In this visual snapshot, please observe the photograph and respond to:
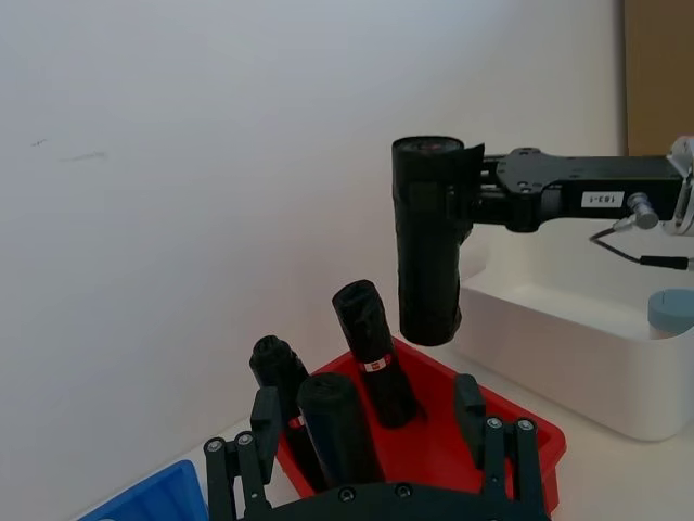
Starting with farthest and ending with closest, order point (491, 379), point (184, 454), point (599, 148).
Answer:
point (599, 148), point (184, 454), point (491, 379)

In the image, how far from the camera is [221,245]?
0.486m

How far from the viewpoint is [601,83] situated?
742 mm

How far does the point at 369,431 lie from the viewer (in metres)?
0.294

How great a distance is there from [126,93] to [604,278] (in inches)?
22.61

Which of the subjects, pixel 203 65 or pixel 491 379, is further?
pixel 491 379

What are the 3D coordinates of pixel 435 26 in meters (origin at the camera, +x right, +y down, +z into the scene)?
(0.116, -0.306, 0.569)

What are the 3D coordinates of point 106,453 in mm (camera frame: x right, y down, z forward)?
(-266, 217, 464)

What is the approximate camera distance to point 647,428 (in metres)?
0.342

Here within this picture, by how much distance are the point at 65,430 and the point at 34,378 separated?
6.7 cm

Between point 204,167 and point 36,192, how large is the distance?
15.6 cm

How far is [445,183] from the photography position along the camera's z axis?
25.9cm

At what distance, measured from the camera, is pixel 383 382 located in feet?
1.380

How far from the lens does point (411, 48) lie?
55.9cm

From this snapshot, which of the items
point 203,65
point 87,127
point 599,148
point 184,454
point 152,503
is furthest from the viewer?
point 599,148

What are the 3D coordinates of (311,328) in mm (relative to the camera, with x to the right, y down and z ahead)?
(-49, 96, 562)

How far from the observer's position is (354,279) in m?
0.580

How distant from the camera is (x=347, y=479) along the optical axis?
28.7cm

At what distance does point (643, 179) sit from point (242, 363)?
0.447m

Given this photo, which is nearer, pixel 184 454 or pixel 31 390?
pixel 31 390

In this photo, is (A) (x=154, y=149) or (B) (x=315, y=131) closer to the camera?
(A) (x=154, y=149)

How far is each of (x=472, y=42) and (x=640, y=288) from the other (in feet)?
1.284

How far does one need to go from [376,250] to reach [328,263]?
0.246 ft
